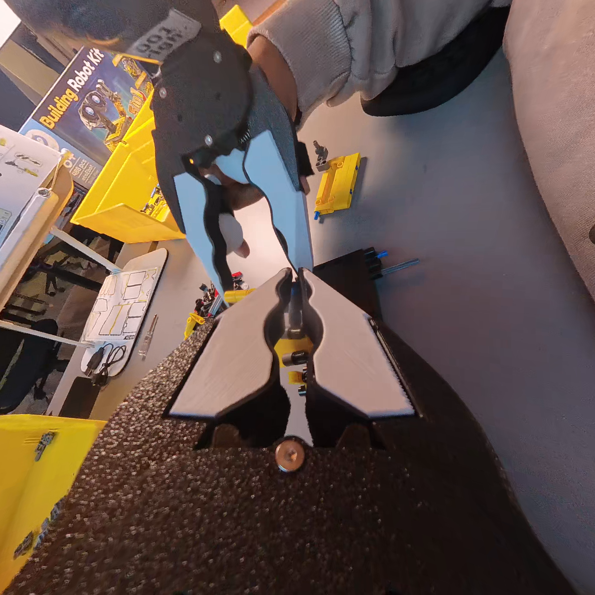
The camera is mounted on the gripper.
How far from the camera would you say the surface at column 451, row 253 is? In centimeters, please. Digits only. Answer: 18.4
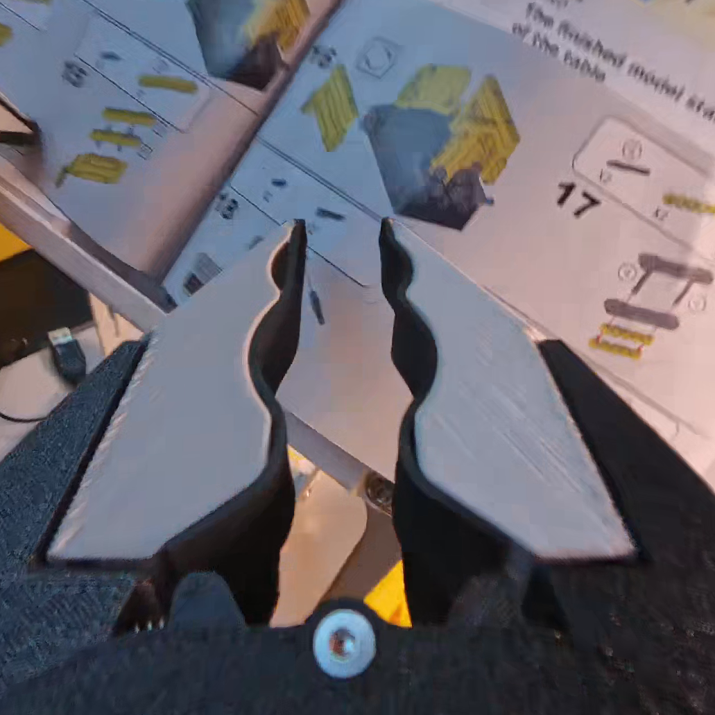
How far from the camera would you say the surface at column 367, row 327 is? In centimeters, please. Digits only. Answer: 17.7
